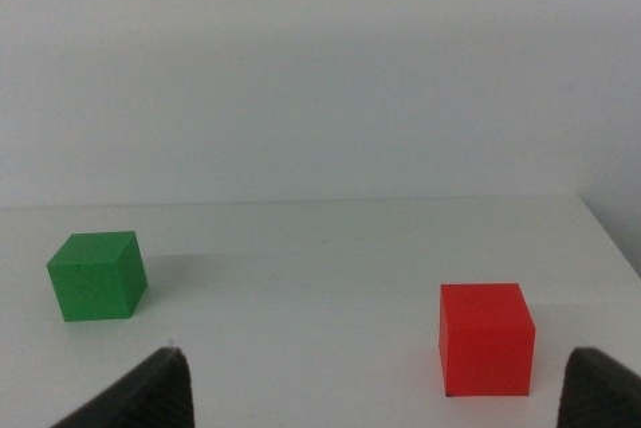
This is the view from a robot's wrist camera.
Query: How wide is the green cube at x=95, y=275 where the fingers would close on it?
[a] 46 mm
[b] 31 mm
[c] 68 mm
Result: c
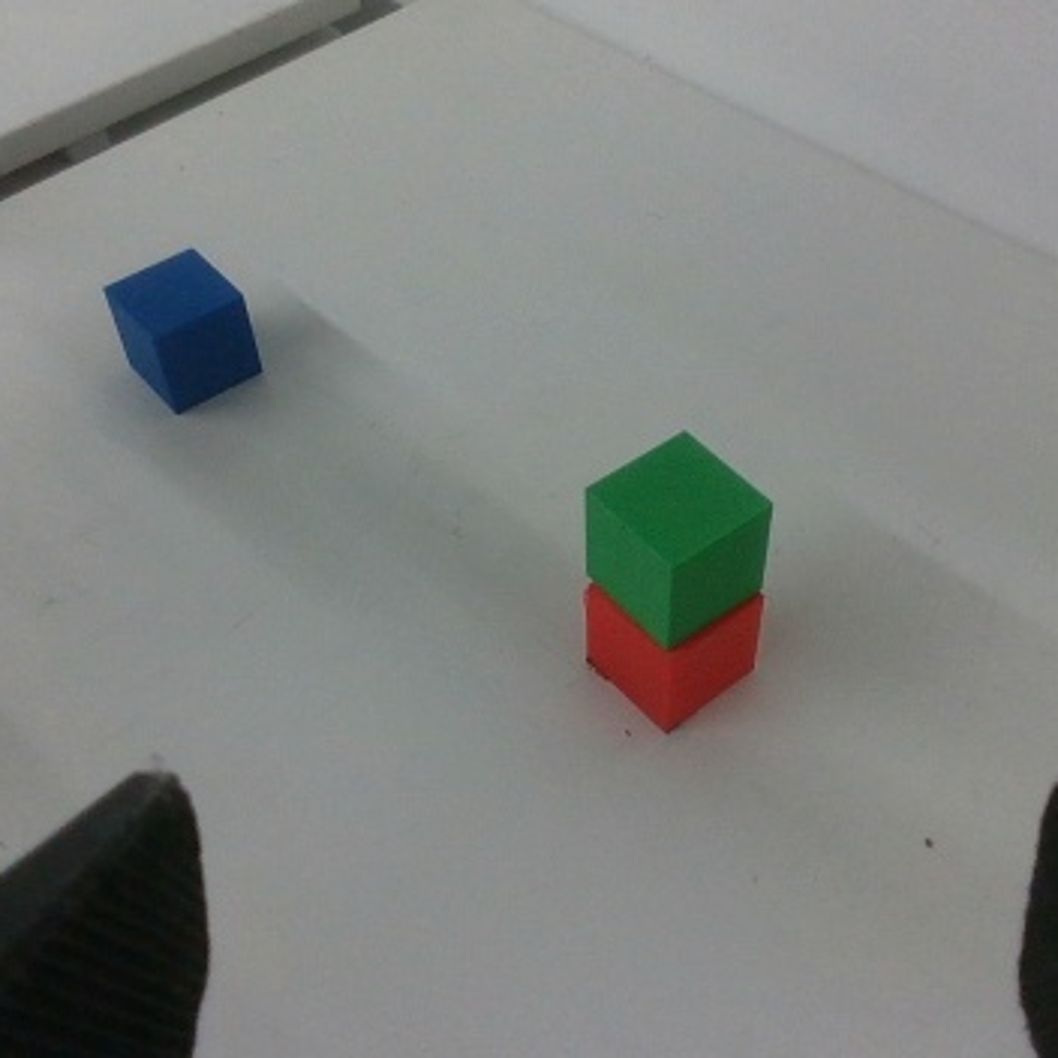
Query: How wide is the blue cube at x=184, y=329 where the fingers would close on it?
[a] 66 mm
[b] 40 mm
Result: a
